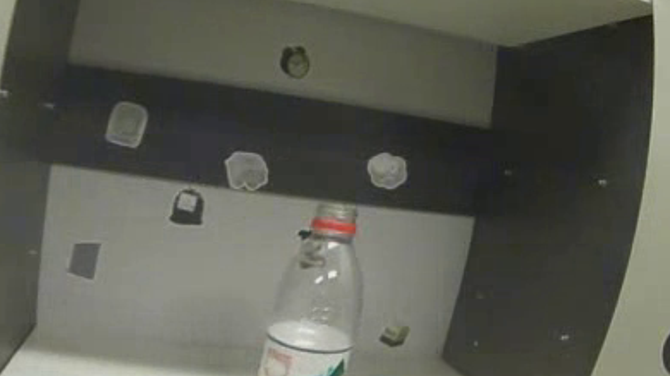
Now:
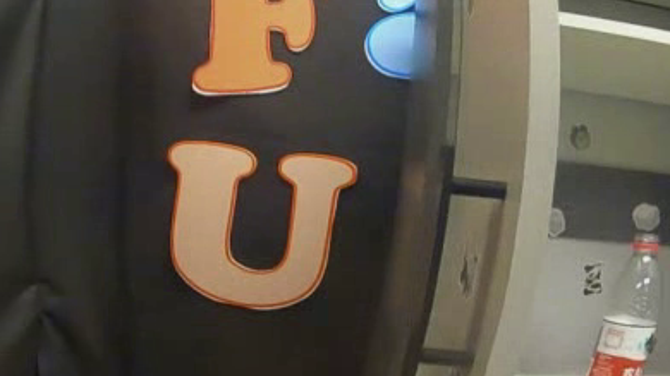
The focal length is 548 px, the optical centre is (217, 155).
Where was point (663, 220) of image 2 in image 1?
[411, 176]
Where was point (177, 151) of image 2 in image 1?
out of view
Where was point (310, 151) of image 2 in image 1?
out of view
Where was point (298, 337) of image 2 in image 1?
out of view
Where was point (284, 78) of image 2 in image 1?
out of view
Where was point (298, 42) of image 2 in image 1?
out of view
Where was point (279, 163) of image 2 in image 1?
out of view
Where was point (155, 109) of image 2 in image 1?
out of view
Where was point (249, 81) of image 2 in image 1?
out of view
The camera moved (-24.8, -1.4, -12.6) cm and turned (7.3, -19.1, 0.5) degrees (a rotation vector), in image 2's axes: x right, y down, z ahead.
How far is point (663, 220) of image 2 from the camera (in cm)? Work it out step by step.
Same point in image 1: (411, 176)
Lens distortion: too large to triangulate
Depth ≈ 59.9 cm
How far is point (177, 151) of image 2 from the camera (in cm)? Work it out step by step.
Same point in image 1: out of view, so can't triangulate
Depth ≈ 92.6 cm
